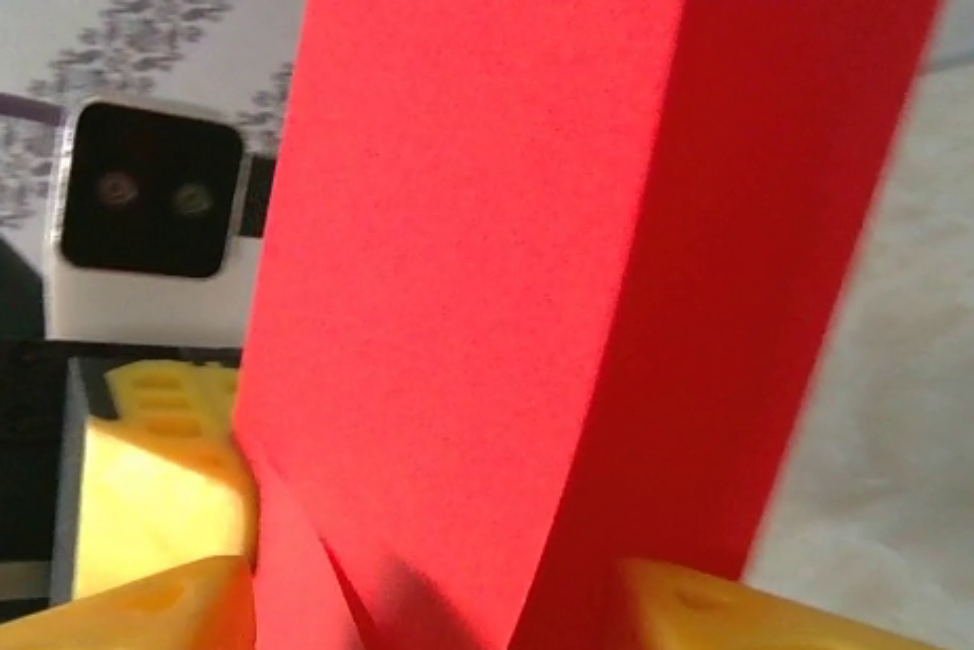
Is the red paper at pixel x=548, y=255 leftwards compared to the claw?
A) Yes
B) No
B) No
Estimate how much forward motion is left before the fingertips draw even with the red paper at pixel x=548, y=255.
0.5 cm
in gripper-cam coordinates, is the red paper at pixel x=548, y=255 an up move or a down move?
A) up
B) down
A) up
